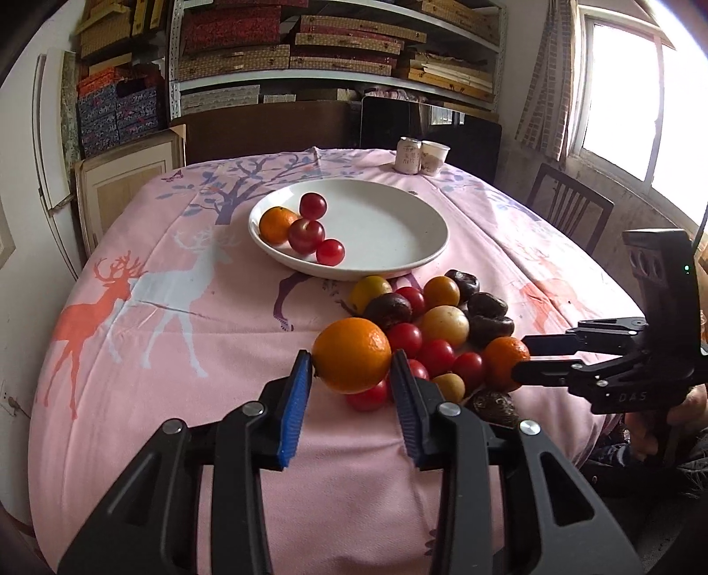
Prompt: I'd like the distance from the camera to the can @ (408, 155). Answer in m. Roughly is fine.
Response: 0.61 m.

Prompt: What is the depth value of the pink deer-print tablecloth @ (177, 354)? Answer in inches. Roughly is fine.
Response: 8 in from the camera.

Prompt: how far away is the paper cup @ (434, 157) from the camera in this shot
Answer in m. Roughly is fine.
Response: Its depth is about 0.61 m.

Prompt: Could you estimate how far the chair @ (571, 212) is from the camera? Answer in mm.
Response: Approximately 766 mm.

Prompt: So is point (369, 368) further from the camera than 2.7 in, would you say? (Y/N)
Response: Y.

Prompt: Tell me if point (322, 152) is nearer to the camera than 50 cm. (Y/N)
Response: N.

